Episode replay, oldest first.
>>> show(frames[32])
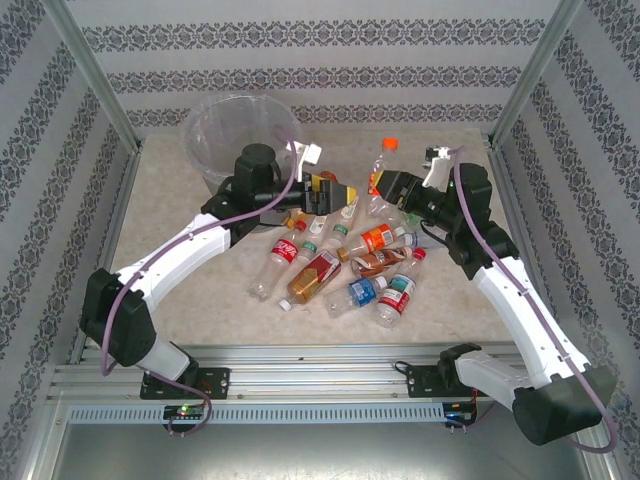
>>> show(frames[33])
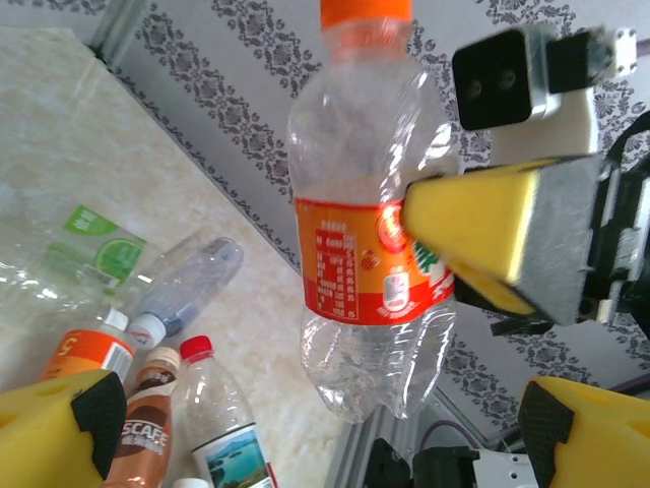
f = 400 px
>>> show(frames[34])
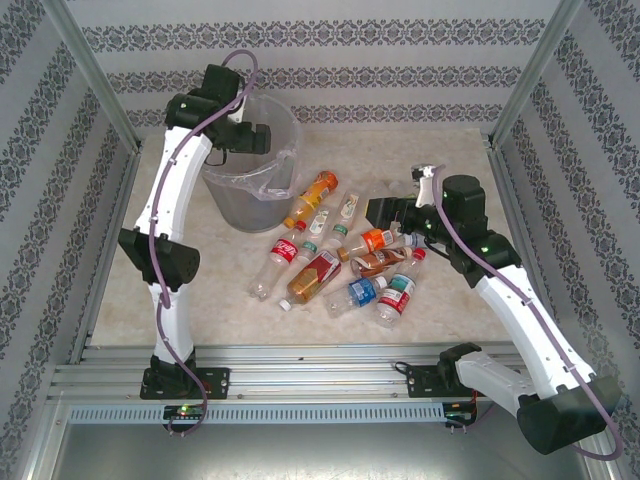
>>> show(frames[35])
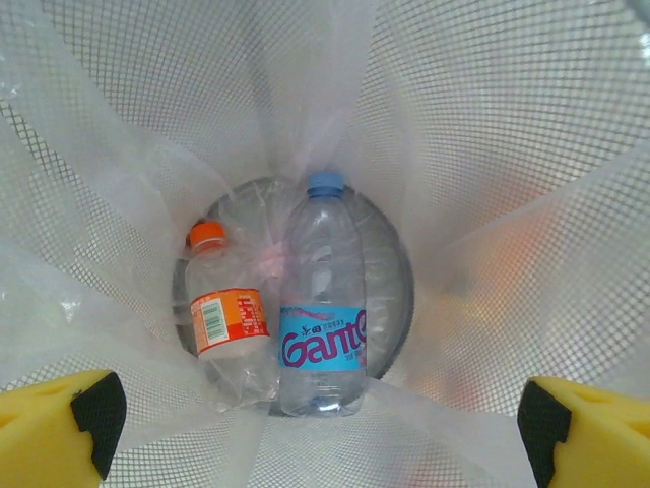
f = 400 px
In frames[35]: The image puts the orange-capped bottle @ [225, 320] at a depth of 30.2 cm.
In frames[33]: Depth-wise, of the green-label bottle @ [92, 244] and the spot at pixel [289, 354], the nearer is the green-label bottle @ [92, 244].
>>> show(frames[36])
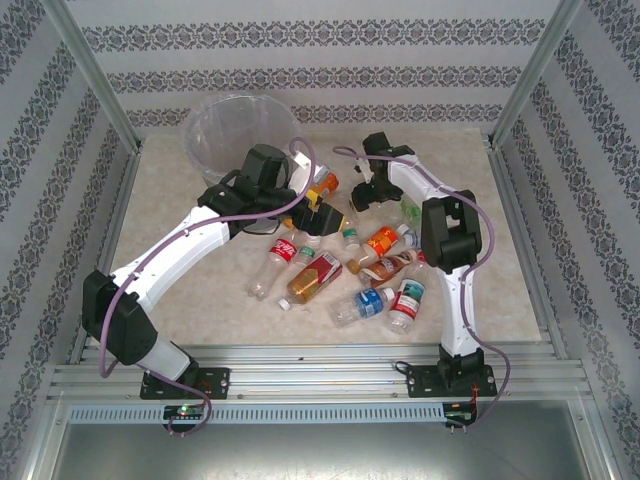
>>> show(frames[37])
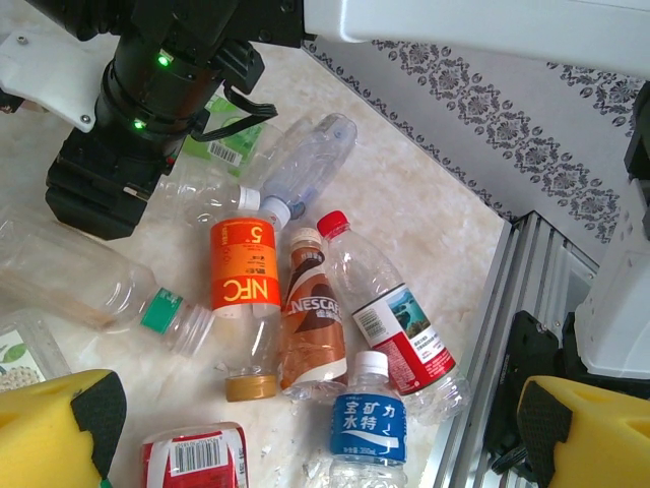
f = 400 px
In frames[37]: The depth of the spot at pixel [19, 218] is 32.7 cm.
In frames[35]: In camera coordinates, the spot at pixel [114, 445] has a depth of 9.1 cm.
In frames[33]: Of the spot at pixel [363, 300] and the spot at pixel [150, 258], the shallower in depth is the spot at pixel [363, 300].
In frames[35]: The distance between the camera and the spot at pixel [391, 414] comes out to 26.8 cm.
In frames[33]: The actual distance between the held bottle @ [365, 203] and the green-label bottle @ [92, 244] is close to 33.8 cm.
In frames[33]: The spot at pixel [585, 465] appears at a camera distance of 7.2 cm.
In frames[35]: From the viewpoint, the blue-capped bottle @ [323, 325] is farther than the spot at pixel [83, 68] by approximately 15.7 cm.
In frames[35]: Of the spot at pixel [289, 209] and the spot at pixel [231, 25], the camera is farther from the spot at pixel [289, 209].
